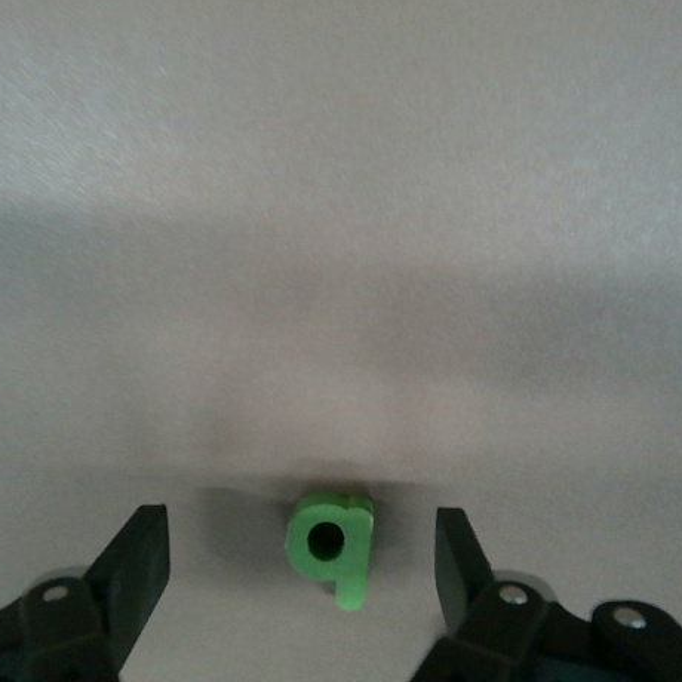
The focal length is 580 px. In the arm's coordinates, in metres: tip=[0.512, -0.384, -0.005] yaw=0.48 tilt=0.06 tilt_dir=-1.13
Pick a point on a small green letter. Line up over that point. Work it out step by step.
Small green letter: at (329, 525)
Where the gripper would land: (300, 549)
Gap right in the image ~ 0.008 m
Gap up in the image ~ 0.006 m
Image right, in the arm's axes = (cos(yaw), sin(yaw)) = (cos(0.48), sin(0.48)) = (0.887, 0.462)
Image up, in the arm's axes = (-sin(yaw), cos(yaw)) = (-0.462, 0.887)
Move = gap right * image right + gap up * image up = 0.008 * (0.887, 0.462) + 0.006 * (-0.462, 0.887) = (0.004, 0.009) m
Goal = tip + move = (0.512, -0.384) + (0.004, 0.009) = (0.516, -0.375) m
Length of the move = sqrt(0.004**2 + 0.009**2) = 0.010 m
Lined up to begin with (within 0.02 m)? 0.010 < 0.02, so yes
